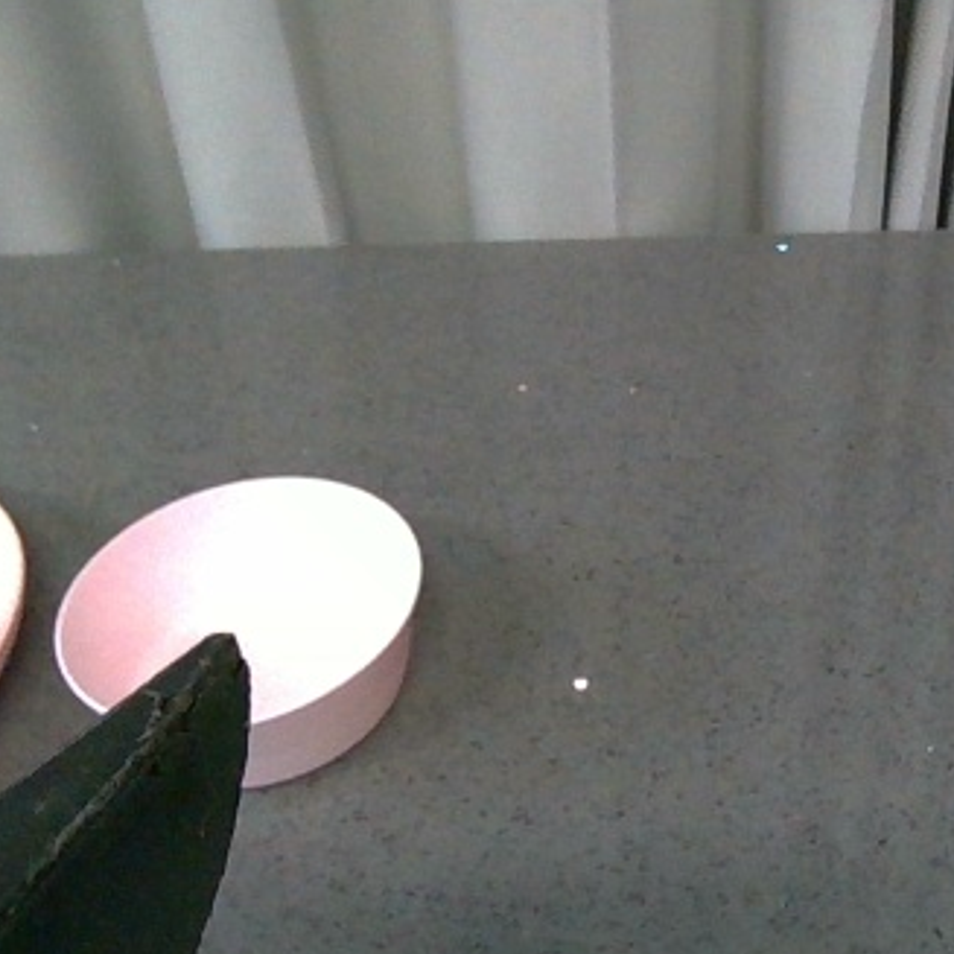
**Question:** In gripper-forward terms, how far away is the bowl at <299, 567> from the tips in meters?
**Answer:** Roughly 0.271 metres.

**Question:** To get my fingers lined up with the bowl at <299, 567>, which way and how far do I move sideways in meters?
**Answer:** Left by 0.135 metres.

